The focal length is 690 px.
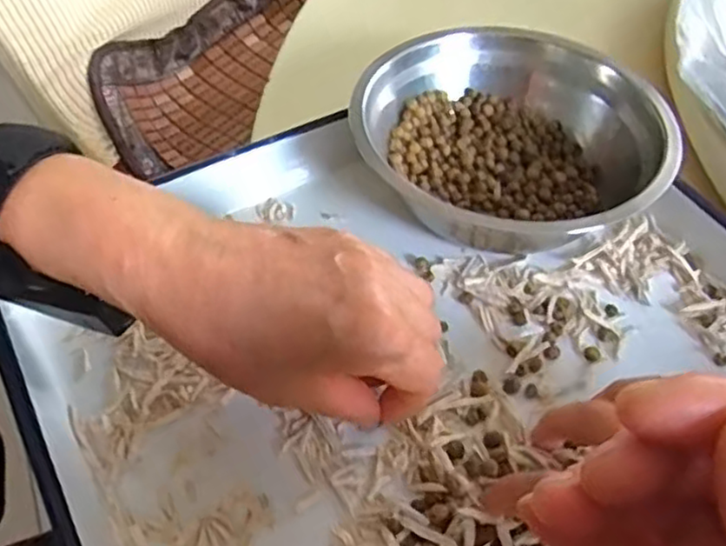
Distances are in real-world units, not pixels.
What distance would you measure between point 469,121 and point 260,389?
0.833 ft

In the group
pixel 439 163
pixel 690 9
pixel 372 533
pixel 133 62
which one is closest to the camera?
pixel 372 533

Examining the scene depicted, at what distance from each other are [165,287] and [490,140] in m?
0.257

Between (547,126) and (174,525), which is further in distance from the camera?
(547,126)

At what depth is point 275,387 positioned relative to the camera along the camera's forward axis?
258mm

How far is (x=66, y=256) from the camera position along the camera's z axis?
0.244m

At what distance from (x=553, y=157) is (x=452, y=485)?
22.2 cm

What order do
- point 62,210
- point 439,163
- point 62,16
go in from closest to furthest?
point 62,210 → point 439,163 → point 62,16

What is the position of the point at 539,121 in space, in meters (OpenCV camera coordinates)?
(0.113, -0.097, 0.440)

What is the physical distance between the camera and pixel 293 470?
0.306m

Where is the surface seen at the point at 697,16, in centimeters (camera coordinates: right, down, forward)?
(17.4, -13.3, 35.7)

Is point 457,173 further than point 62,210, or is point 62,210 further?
point 457,173

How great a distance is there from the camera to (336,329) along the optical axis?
0.809ft

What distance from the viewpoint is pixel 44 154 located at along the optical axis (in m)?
0.260

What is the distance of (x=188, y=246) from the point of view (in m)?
0.251

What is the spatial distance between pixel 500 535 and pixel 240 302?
0.473ft

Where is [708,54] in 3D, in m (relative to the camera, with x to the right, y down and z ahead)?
(0.179, -0.113, 0.356)

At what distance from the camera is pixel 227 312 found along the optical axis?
243 millimetres

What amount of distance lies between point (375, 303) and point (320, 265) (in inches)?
1.02

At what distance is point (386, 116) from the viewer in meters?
0.412

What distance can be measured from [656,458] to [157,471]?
0.738ft

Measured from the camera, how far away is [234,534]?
0.292m

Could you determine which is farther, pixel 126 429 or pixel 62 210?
pixel 126 429
